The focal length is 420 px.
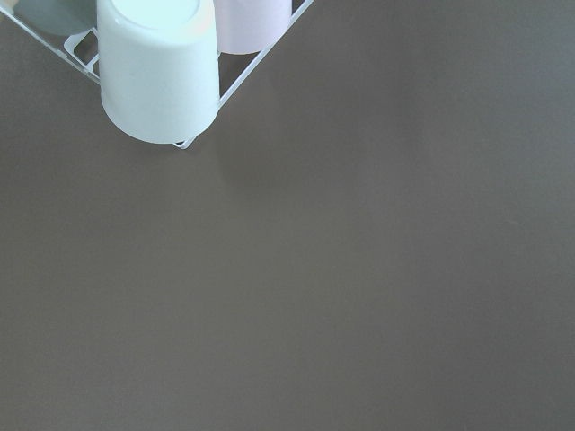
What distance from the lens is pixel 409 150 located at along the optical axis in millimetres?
369

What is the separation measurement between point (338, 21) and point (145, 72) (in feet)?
0.68

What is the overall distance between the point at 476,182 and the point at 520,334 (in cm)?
14.3

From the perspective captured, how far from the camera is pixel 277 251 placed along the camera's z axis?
14.57 inches

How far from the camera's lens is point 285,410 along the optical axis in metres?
0.37

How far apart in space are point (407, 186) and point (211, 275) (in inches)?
7.49

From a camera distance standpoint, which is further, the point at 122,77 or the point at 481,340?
the point at 481,340

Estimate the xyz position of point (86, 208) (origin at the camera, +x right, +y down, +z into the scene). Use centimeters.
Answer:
(-17.7, -0.8, 36.7)

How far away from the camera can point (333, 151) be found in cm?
36.9

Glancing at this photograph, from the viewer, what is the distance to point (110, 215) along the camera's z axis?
367 millimetres

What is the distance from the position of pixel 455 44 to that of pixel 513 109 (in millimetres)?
77

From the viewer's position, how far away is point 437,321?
373mm

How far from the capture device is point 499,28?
368mm

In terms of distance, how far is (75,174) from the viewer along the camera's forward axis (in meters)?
0.37

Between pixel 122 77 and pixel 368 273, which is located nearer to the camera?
pixel 122 77

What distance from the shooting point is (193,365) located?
1.218 ft

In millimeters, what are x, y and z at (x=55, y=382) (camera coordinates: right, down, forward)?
(-207, 147, 370)

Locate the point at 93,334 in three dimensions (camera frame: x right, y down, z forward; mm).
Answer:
(-172, 103, 369)

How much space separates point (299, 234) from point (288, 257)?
0.87 inches

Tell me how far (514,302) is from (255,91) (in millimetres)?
297
